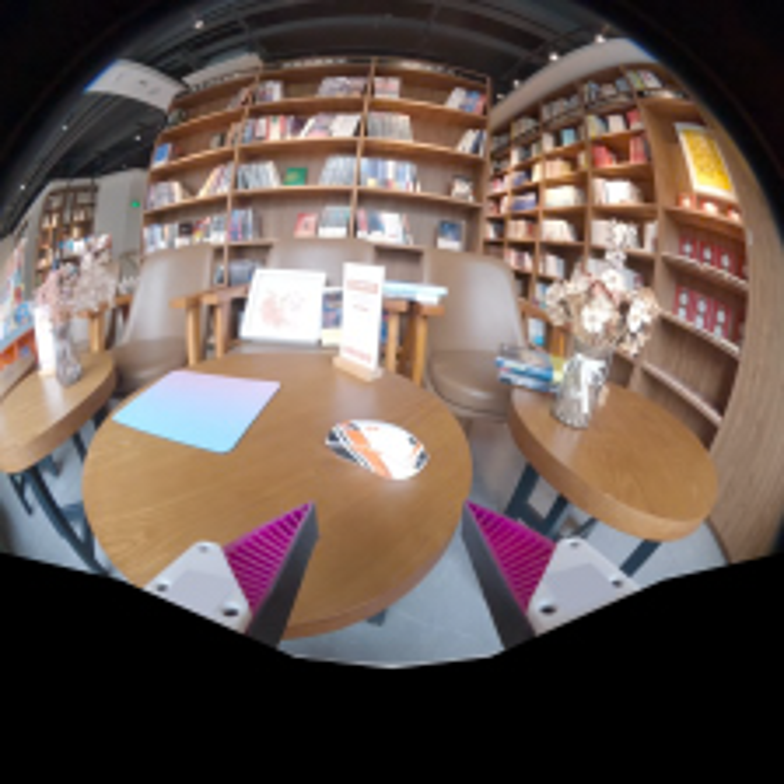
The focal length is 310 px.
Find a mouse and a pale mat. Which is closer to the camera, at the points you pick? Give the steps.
Mouse: pixel (379, 446), depth ≈ 35.5 cm
Pale mat: pixel (197, 411), depth ≈ 40.1 cm
Compare the depths: 35.5 < 40.1
Closer: mouse
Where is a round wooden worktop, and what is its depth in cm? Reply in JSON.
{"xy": [211, 509], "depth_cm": 25.2}
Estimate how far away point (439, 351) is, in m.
1.11
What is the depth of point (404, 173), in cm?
160.2
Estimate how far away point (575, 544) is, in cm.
9.2
